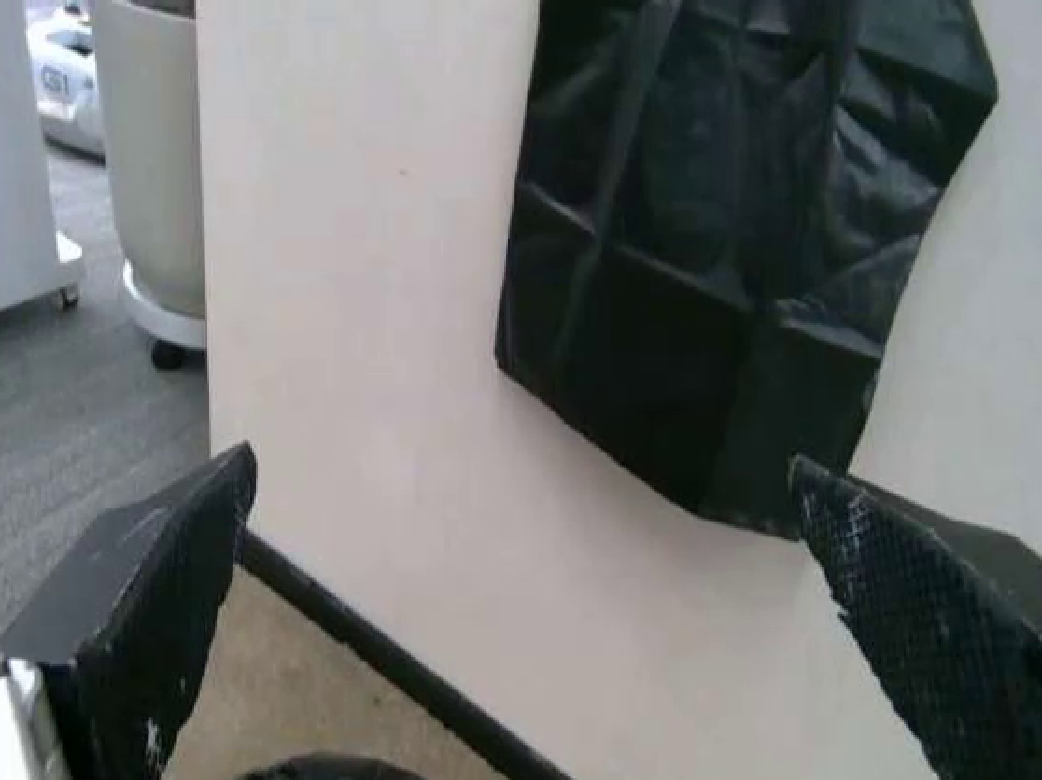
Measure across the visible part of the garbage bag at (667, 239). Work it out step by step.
Actual size ≈ 27.8 cm
Endpoints: (513, 218), (909, 272)
Size in the image = √((909 - 513)² + (272 - 218)²) = 400 px
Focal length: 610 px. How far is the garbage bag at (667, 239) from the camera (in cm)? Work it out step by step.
Depth = focal length × actual size / size in the image = 610 × 27.8 / 400 = 42.4 cm
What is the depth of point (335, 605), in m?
0.830
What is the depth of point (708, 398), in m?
0.417
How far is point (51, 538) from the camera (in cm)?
86.6
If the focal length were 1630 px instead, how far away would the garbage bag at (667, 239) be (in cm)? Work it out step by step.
Depth = focal length × actual size / size in the image = 1630 × 27.8 / 400 = 113.3 cm
